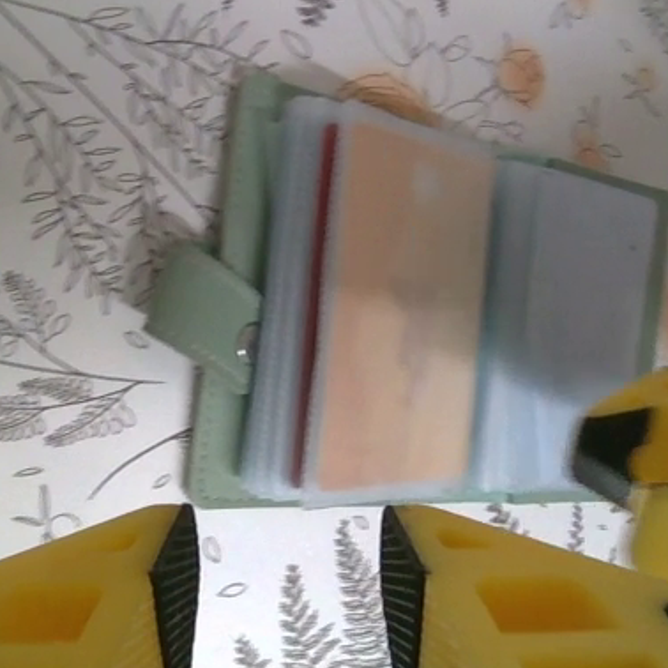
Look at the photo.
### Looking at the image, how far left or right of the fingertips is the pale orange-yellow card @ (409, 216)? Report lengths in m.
0.030 m right

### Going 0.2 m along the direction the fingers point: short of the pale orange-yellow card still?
No

